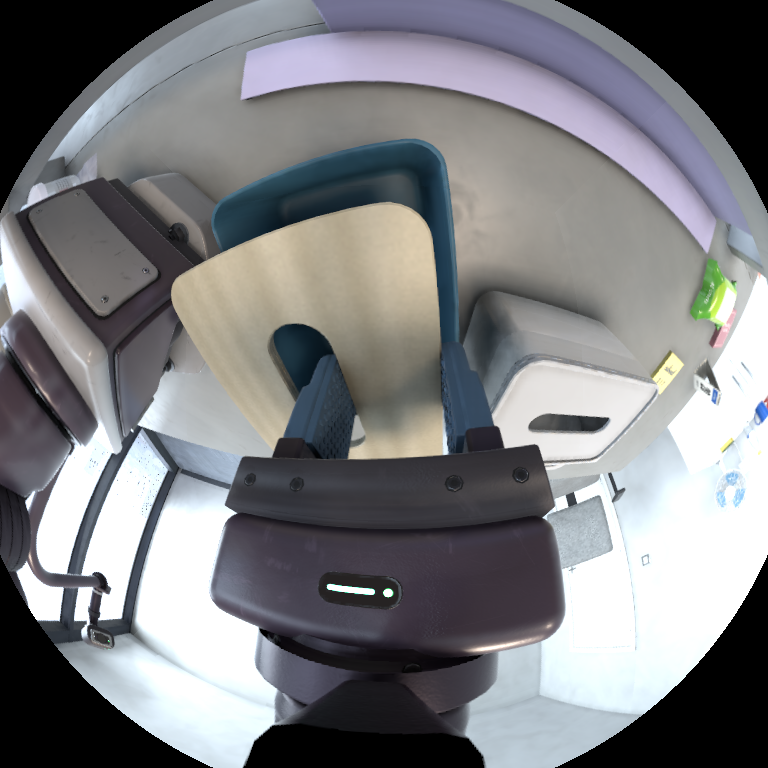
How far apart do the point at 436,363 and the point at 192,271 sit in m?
0.12

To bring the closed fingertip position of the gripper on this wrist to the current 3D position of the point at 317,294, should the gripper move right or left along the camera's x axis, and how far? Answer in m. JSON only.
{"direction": "left", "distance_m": 0.032}

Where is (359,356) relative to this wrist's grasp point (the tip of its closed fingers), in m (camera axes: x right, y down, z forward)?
(-0.016, -0.009, -0.017)

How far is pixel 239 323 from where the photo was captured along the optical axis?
0.10 metres

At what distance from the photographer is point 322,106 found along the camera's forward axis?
0.341 ft

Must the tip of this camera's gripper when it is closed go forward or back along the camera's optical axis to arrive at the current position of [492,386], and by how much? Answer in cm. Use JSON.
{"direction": "forward", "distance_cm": 3.5}

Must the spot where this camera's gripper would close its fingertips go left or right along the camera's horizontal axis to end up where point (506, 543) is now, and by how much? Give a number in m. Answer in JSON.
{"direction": "right", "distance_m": 0.022}

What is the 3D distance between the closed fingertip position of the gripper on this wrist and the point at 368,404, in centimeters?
2.1

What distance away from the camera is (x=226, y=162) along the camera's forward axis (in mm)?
129

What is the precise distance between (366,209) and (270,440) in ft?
0.54

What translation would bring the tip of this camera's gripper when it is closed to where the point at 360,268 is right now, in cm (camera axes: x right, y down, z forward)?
(-1.4, -3.9, -4.5)

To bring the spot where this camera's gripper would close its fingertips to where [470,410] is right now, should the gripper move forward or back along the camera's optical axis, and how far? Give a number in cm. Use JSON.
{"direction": "back", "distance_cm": 5.0}

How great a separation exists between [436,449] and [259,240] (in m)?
0.16

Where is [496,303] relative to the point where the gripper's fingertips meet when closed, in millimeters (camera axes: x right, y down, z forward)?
(87, -62, 55)

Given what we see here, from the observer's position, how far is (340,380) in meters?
0.12

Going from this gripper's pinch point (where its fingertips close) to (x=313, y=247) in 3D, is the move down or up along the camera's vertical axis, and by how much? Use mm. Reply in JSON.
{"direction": "up", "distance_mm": 46}

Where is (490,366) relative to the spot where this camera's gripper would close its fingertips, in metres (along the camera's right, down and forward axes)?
(0.072, -0.009, 0.041)

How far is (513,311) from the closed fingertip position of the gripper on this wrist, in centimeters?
11.6

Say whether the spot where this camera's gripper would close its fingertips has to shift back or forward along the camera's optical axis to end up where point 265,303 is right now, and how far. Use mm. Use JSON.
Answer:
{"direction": "back", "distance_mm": 34}

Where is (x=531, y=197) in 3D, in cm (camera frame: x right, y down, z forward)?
(12.2, -15.4, 14.4)
